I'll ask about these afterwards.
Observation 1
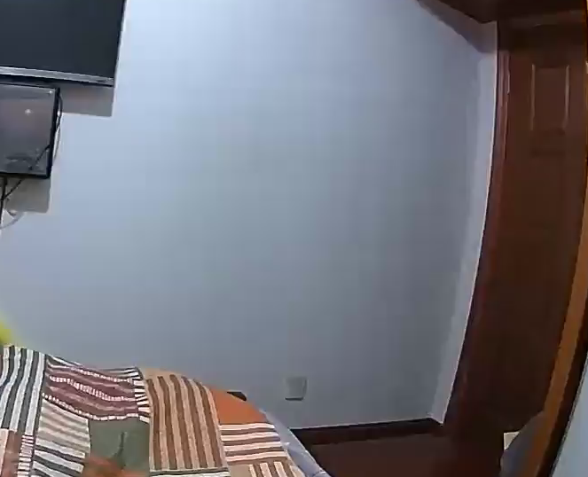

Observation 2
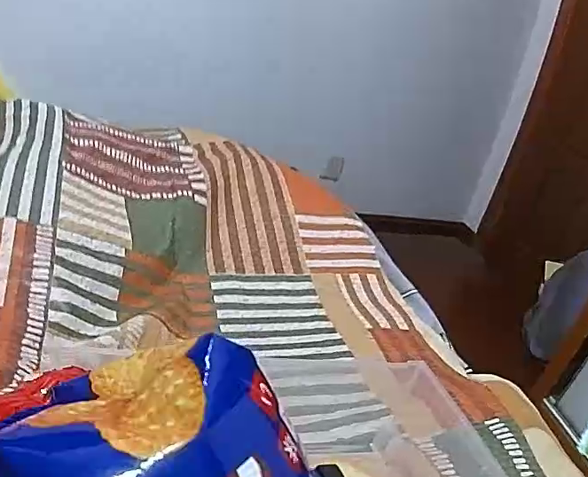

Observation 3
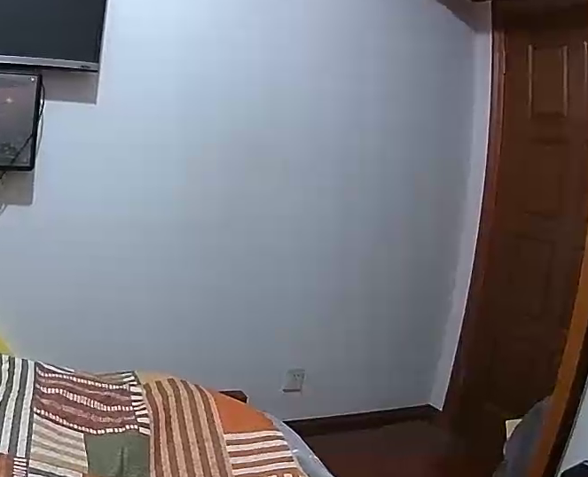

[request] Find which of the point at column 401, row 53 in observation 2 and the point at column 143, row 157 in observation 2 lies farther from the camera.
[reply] The point at column 401, row 53 in observation 2.
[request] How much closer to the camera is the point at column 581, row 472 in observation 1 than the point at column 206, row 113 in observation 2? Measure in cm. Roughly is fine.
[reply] 40 cm.
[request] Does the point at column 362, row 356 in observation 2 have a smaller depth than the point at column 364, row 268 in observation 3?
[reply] Yes.
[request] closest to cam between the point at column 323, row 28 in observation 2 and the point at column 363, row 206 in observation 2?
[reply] The point at column 323, row 28 in observation 2.
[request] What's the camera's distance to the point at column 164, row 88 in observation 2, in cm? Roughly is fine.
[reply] 154 cm.
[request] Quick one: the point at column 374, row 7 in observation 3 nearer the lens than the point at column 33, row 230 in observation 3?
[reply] No.
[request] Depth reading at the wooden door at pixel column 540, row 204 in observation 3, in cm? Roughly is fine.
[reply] 216 cm.
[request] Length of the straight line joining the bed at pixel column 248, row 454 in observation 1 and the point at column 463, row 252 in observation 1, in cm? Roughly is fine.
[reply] 195 cm.
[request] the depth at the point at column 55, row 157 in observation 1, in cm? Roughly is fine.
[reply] 158 cm.
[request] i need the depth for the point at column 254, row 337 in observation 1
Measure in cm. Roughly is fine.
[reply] 202 cm.
